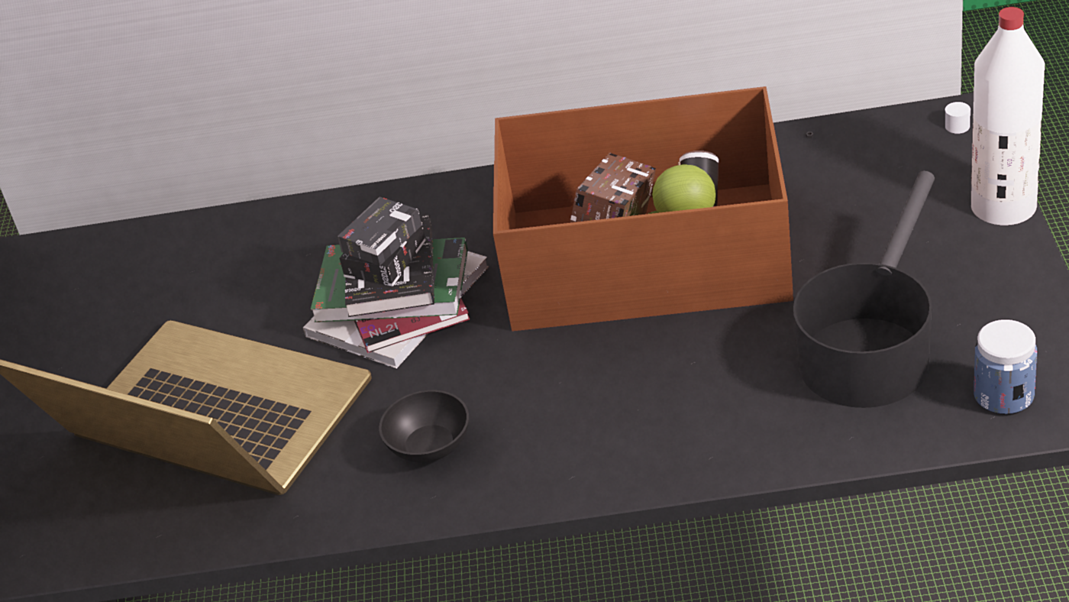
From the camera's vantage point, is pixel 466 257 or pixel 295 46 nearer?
pixel 466 257

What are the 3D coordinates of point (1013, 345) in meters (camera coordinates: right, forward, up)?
(0.572, 2.170, -0.053)

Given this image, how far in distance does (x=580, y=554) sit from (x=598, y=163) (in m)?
0.83

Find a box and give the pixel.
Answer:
[379,231]

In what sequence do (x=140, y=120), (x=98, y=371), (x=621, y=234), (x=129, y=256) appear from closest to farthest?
(x=621, y=234), (x=98, y=371), (x=129, y=256), (x=140, y=120)

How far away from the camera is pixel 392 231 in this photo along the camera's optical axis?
7.977 ft

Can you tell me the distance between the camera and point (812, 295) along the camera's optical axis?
232.7cm

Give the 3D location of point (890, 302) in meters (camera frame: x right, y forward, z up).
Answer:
(0.460, 2.346, -0.002)

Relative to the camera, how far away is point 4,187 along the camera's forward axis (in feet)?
9.73

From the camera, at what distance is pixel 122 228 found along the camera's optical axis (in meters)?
2.76

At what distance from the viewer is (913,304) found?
231.3cm

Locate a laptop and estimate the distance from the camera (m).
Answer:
(217, 384), 2.443 m

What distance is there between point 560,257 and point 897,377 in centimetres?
46.2

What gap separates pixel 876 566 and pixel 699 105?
36.85 inches

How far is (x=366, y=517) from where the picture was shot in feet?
7.34

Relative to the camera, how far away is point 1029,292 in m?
2.38

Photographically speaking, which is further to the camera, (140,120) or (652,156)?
(140,120)

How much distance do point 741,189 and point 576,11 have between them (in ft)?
1.38

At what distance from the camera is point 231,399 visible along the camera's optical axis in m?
2.42
